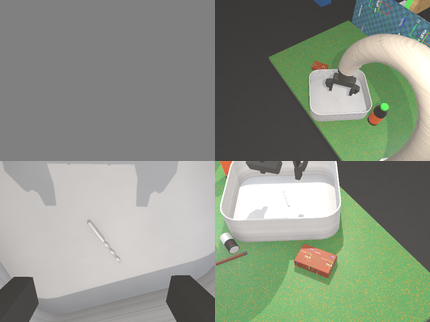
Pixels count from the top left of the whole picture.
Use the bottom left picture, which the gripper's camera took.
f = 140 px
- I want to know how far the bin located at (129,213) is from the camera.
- 16.0 cm from the camera.
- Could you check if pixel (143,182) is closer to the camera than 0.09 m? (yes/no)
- No.
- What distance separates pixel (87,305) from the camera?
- About 21.2 cm from the camera.
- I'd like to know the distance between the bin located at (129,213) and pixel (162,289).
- 12.1 cm
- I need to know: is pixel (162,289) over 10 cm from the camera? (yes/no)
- Yes.
